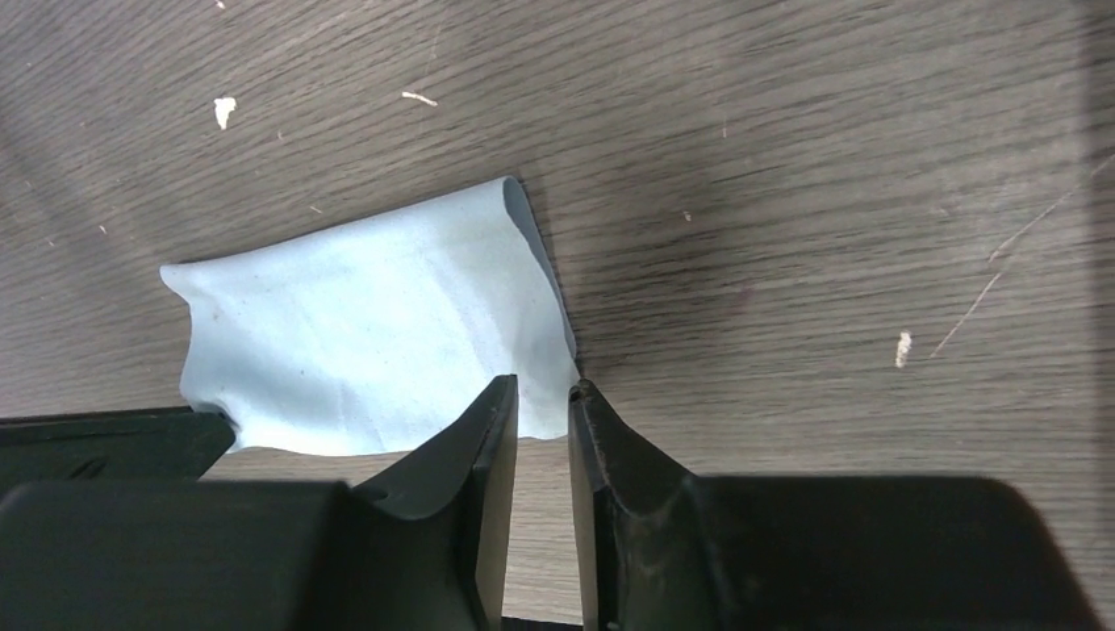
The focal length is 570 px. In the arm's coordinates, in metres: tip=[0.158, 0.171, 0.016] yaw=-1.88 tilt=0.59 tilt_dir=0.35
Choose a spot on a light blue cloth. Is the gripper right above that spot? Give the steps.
Light blue cloth: at (362, 321)
Where the gripper would land: (551, 376)
Offset right in the image ≈ -0.060 m
Offset up in the image ≈ 0.008 m
Image right, in the arm's axes = (cos(yaw), sin(yaw)) = (cos(-1.88), sin(-1.88)) = (-0.304, -0.953)
Image up, in the arm's axes = (-sin(yaw), cos(yaw)) = (0.953, -0.304)
Move = offset right · image right + offset up · image up = -0.060 · (-0.304, -0.953) + 0.008 · (0.953, -0.304) = (0.026, 0.055) m
New position = tip + move = (0.158, 0.171) + (0.026, 0.055) = (0.184, 0.226) m
Distance to move = √(0.026² + 0.055²) = 0.061 m
Lined up (within 0.02 m)? 0.061 ≥ 0.02, so no
